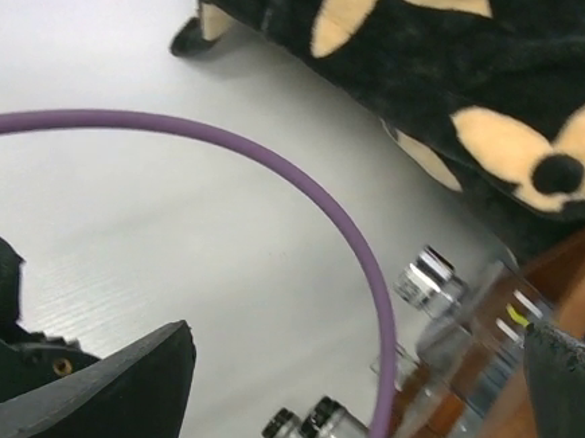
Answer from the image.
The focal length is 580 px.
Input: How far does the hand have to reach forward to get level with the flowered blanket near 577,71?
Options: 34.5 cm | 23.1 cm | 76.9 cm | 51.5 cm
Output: 23.1 cm
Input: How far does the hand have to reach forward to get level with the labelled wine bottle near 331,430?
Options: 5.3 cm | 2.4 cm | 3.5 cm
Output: 5.3 cm
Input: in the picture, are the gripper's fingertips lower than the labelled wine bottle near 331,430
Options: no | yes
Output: no
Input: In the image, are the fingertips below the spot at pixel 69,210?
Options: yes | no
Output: yes
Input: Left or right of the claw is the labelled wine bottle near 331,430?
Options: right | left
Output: left
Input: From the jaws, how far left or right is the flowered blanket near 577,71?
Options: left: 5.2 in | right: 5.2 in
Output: right: 5.2 in
